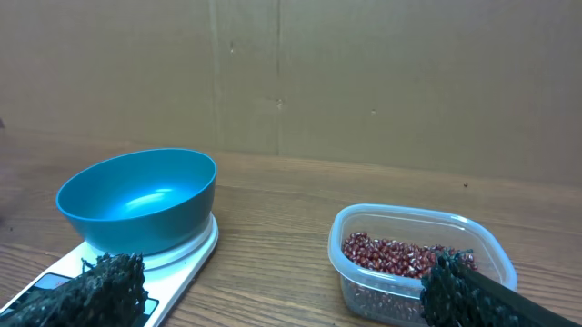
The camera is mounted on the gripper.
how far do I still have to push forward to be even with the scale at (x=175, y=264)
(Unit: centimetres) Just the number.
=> 17.4
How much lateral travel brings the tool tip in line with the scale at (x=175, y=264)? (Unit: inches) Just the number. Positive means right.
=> -5.0
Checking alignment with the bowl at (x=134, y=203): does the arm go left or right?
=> left
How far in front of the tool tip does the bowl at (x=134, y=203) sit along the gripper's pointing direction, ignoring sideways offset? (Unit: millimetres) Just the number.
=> 263
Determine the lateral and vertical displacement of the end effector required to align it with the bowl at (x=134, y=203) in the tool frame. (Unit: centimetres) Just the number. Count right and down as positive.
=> [-20.9, 14.2]
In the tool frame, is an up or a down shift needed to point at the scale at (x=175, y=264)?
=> down
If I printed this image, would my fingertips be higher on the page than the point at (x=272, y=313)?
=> yes
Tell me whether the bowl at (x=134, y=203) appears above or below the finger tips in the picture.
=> above
